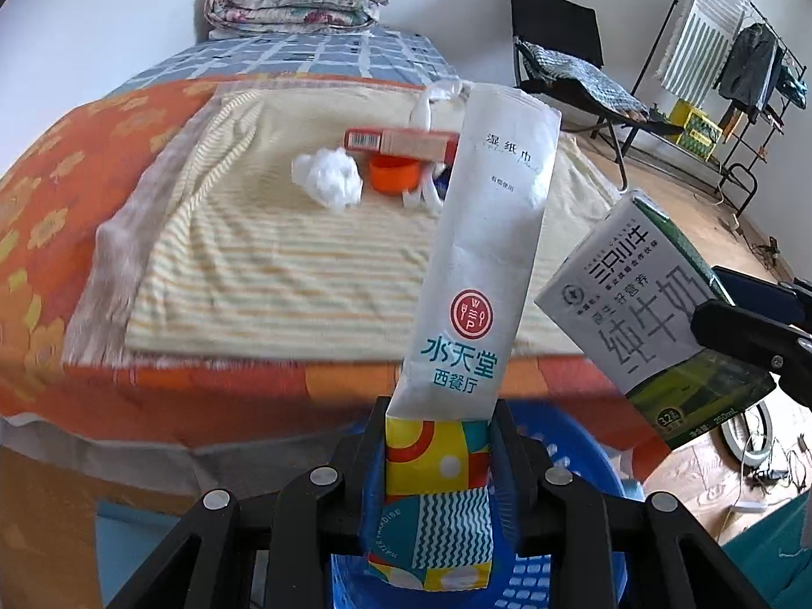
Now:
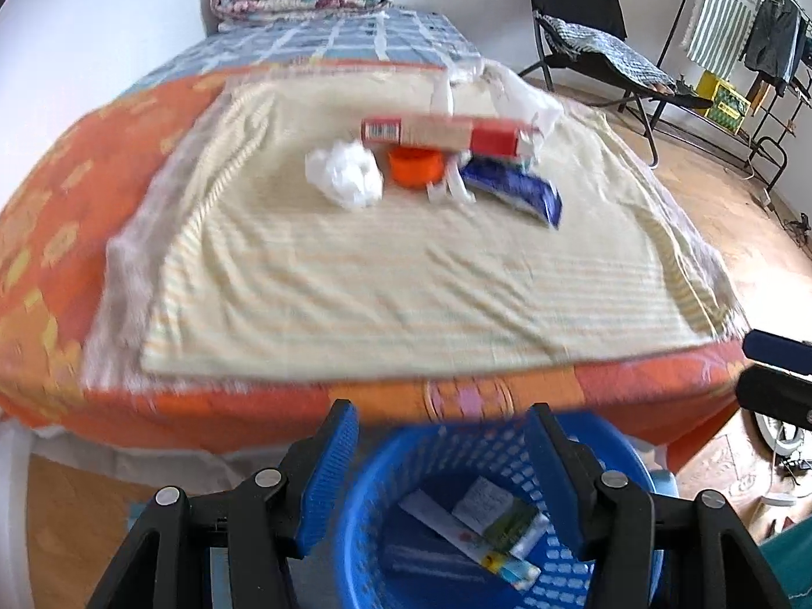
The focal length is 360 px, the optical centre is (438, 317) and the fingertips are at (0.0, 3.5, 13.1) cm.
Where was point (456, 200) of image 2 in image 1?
[430, 207]
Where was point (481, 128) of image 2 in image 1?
[456, 142]
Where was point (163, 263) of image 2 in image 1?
[153, 249]
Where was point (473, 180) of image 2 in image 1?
[446, 190]
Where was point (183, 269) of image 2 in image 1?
[171, 255]
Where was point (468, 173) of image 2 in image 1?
[441, 184]
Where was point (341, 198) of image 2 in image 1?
[324, 199]
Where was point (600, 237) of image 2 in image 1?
[564, 246]
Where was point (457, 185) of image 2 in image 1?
[431, 193]
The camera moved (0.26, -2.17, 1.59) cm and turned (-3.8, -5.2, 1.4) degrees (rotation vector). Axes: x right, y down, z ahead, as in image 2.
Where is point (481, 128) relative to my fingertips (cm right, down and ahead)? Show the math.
Same point in image 1: (456, 142)
Lens distortion: too large to triangulate
Depth by eye ≈ 26.2 cm
Right of the camera ≈ 3.5 cm
Down from the camera ≈ -15.3 cm
From the fingertips = (right, down, depth) - fingertips = (3.5, -15.3, 26.2) - (0.0, 3.5, 13.1) = (3.5, -18.8, 13.1) cm
Would the fingertips close on that exact spot? no
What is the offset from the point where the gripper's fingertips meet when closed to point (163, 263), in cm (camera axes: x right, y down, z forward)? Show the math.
Same point in image 1: (153, 249)
Lens distortion: too large to triangulate
Depth by eye ≈ 19.4 cm
Right of the camera ≈ -19.1 cm
Down from the camera ≈ -3.7 cm
From the fingertips = (right, down, depth) - fingertips = (-19.1, -3.7, 19.4) - (0.0, 3.5, 13.1) = (-19.1, -7.2, 6.3) cm
Would the fingertips close on that exact spot? no
